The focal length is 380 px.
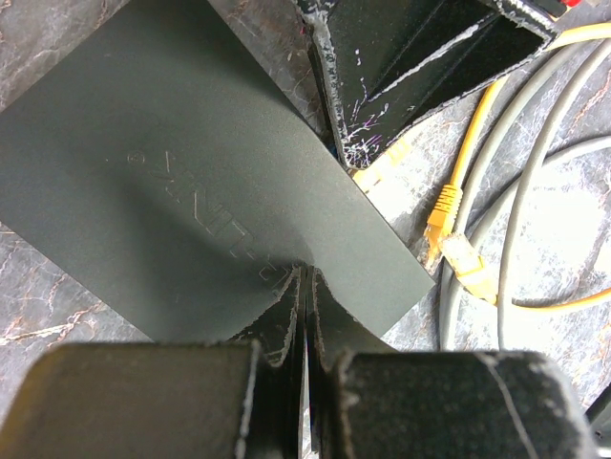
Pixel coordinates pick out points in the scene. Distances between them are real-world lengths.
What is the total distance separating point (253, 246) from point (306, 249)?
2.2 cm

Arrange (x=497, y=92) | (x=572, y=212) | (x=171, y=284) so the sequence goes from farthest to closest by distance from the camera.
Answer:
(x=572, y=212), (x=497, y=92), (x=171, y=284)

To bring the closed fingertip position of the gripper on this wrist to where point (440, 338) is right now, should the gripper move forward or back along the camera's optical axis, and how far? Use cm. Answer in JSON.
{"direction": "forward", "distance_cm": 4.6}

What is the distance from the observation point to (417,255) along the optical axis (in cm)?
19.5

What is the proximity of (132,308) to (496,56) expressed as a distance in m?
0.147

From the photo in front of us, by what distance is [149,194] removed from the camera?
0.131 metres

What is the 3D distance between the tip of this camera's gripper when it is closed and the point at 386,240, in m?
0.038

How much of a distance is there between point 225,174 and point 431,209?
10.8 centimetres

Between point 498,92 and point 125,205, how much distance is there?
17.9cm

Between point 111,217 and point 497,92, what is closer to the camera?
point 111,217

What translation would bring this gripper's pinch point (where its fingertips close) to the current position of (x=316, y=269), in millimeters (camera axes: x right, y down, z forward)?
(4, -3, 0)

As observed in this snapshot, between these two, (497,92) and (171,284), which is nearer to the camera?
(171,284)

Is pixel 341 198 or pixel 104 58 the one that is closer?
pixel 104 58

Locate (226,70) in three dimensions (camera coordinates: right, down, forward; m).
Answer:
(-0.029, -0.056, 0.129)

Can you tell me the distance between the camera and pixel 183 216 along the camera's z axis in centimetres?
13.6

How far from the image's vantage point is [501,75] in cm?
10.8

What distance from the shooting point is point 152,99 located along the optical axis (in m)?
0.125

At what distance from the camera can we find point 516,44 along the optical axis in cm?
10.2

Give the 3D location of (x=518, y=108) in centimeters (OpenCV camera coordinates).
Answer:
(10.4, -6.1, 18.6)

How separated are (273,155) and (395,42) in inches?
2.25

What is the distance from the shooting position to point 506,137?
0.633 feet

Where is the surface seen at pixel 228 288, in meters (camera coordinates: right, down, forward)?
(-0.032, 0.022, 0.146)

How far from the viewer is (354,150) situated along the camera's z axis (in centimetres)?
14.2

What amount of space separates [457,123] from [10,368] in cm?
22.8

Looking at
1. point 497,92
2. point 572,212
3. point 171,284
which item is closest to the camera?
point 171,284

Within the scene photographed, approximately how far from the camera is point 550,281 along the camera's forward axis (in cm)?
22.3

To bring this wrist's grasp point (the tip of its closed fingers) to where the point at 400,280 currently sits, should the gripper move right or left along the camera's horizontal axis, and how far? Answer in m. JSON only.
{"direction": "right", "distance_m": 0.041}
